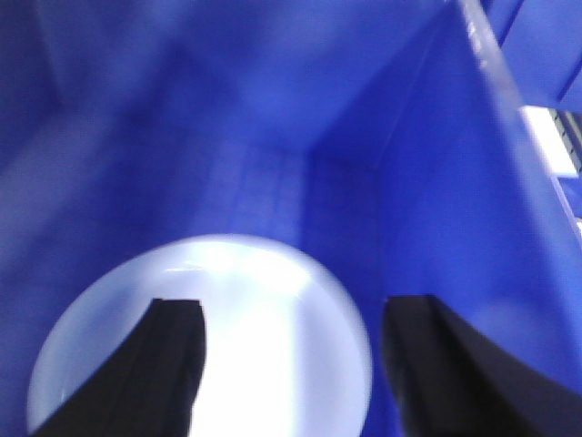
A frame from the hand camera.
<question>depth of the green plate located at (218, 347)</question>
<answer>I don't see any green plate in this image.</answer>
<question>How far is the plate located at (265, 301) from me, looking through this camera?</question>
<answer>Seen from the camera, the plate located at (265, 301) lies at a depth of 321 mm.</answer>
